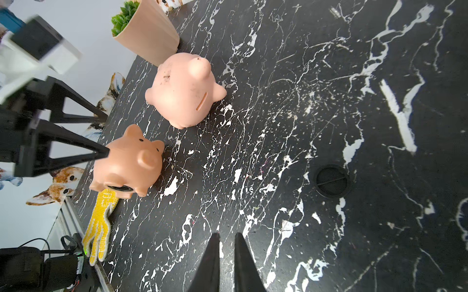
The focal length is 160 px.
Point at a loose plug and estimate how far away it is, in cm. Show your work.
Pixel: (332, 182)
Endpoints: (333, 164), (333, 197)
Size in the image = 197 - 164 = 33 px
Actual size ≈ 3.4 cm
Distance = focal length * actual size / size in the image = 160 * 3.4 / 33 = 16.5 cm
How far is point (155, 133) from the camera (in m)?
0.400
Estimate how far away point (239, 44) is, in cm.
33.2
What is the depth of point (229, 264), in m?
0.216
